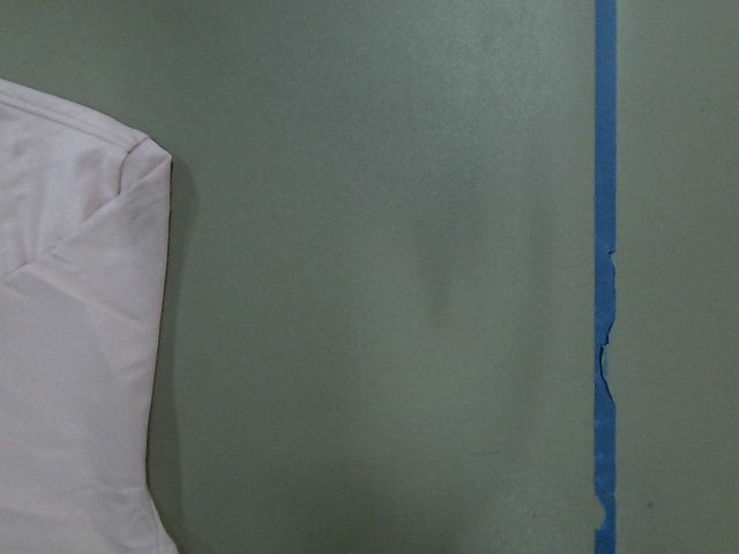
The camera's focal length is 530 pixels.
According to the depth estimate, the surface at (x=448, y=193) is twenty-five centimetres from the camera.
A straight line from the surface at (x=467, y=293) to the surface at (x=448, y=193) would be five centimetres long.
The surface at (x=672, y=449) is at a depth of twenty-five centimetres.
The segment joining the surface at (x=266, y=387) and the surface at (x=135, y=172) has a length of twelve centimetres.
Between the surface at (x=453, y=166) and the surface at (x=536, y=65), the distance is six centimetres.
